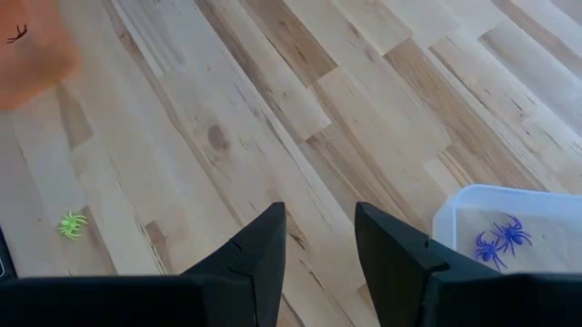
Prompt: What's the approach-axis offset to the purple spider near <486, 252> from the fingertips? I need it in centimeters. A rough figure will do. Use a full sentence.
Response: The along-axis distance from the fingertips to the purple spider near <486, 252> works out to 12 cm.

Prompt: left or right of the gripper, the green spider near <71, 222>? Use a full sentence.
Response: For alignment with the green spider near <71, 222>, the direction of travel is left.

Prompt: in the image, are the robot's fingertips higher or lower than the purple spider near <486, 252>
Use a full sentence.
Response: The robot's fingertips are higher in the image.

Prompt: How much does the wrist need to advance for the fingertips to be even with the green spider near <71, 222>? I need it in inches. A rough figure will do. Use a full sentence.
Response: The forward distance from the fingertips along the approach axis to the green spider near <71, 222> is 7 in.

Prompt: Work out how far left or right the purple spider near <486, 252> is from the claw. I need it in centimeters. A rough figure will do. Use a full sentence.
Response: The lateral shift required before the jaws line up with the purple spider near <486, 252> is 16 cm to the right.

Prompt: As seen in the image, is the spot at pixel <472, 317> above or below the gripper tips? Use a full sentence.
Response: In the image, the spot at pixel <472, 317> is below the gripper tips.

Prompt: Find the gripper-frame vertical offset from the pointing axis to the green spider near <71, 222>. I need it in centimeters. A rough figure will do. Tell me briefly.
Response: It's 11 cm down.

